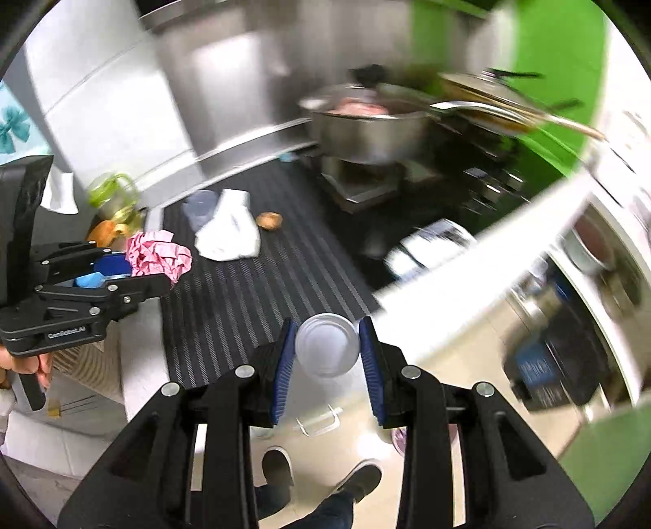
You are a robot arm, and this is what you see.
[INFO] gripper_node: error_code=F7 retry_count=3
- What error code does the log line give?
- The log line gives the error code F7.
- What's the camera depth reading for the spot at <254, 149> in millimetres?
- Approx. 543 mm.
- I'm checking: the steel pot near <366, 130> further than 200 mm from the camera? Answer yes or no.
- Yes.
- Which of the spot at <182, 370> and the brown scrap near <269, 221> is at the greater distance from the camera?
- The brown scrap near <269, 221>.
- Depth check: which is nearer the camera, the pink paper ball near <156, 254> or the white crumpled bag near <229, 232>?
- The pink paper ball.
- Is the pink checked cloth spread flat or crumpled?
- Crumpled up
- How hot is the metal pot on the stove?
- The photo can't show the pot's temperature, so I can't tell.
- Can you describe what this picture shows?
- A wide-angle view of a kitchen shows a black gripper holding a round white object, with a ridged dark mat, a crumpled pink cloth and pots on a stove beyond it.
